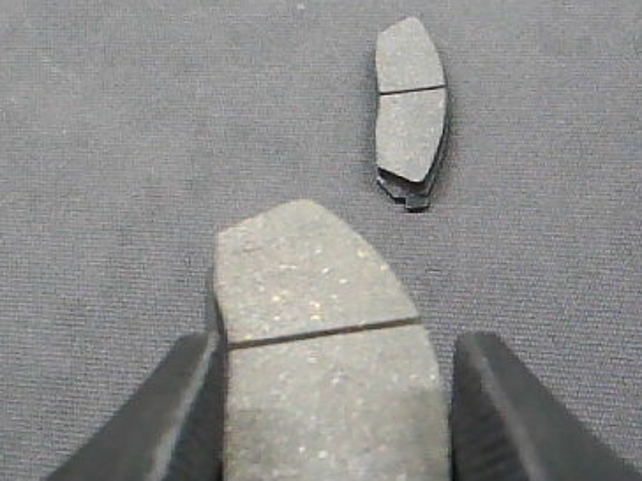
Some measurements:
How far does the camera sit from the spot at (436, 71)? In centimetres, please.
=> Roughly 42.2cm from the viewpoint.
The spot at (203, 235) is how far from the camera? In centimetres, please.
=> 41.1cm, roughly.
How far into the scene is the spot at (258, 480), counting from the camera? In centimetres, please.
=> It's about 12.2cm away.
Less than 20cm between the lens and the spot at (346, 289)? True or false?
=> true
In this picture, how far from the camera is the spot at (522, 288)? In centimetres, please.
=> It's roughly 37.3cm from the lens.
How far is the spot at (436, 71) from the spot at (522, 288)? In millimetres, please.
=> roughly 117mm
